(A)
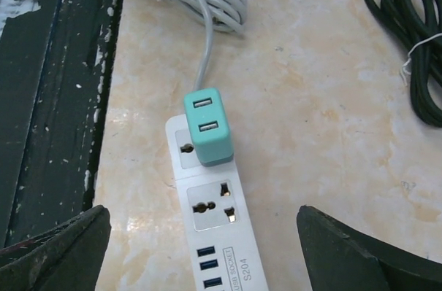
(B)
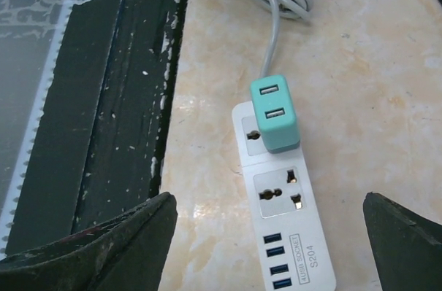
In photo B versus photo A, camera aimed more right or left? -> Left
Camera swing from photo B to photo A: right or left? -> Right
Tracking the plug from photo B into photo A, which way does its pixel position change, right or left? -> Left
